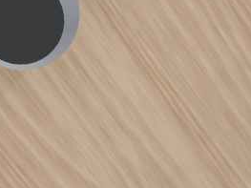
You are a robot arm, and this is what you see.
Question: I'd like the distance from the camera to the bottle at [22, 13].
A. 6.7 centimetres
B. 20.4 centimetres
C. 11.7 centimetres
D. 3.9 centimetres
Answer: B. 20.4 centimetres

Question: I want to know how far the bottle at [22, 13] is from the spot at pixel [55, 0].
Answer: 1.2 centimetres.

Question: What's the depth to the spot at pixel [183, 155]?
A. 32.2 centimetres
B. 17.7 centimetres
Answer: A. 32.2 centimetres

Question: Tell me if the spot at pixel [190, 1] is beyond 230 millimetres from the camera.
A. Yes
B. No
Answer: A. Yes

